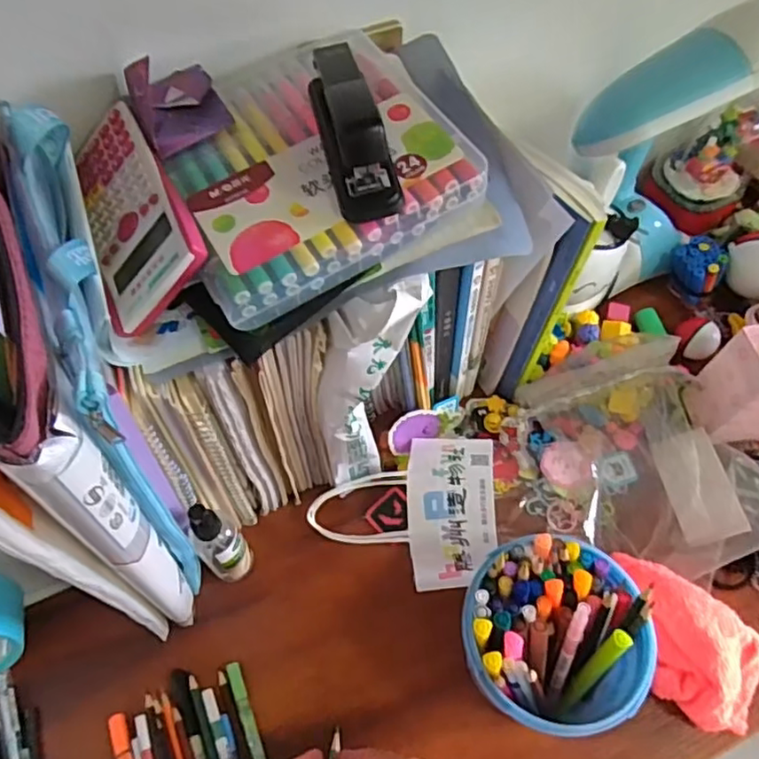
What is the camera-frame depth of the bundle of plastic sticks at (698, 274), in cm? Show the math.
Edge pixels: (697, 236), (697, 303)
Real size across the line of sight ~ 7.8 cm
Size in the image = 303 - 236 = 67 px
Focal length ~ 630 px
Distance from the camera = focal length * real size / size in the image = 630 * 7.8 / 67 = 73.3 cm
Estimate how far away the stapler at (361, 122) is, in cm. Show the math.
Edge pixels: (327, 46), (377, 221)
Real size across the line of sight ~ 11.1 cm
Size in the image = sqrt((377 - 327)**2 + (221 - 46)**2) = 182 px
Distance from the camera = focal length * real size / size in the image = 630 * 11.1 / 182 = 38.4 cm
